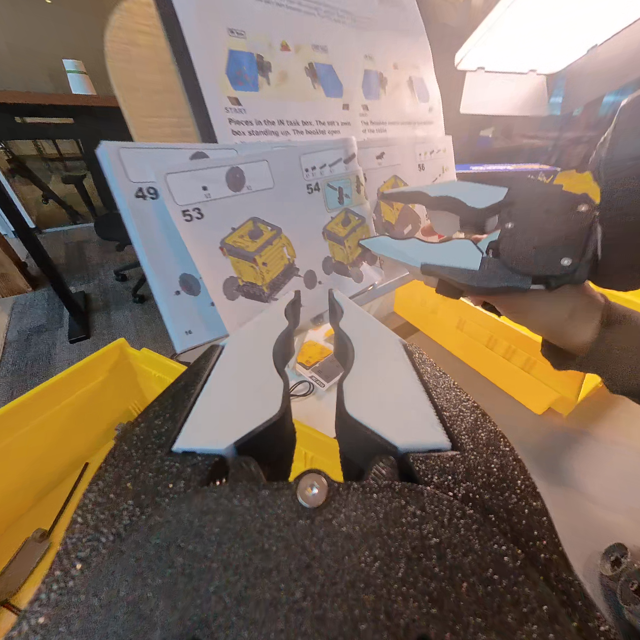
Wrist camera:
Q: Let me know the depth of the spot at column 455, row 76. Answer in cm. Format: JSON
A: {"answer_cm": 48.4}
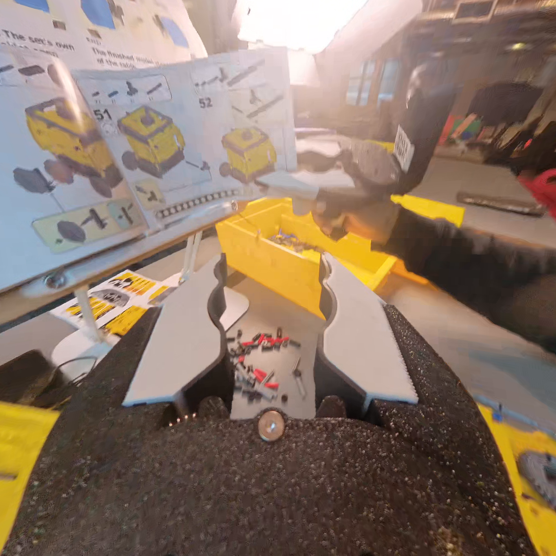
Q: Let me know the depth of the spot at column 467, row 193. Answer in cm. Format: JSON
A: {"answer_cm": 76.5}
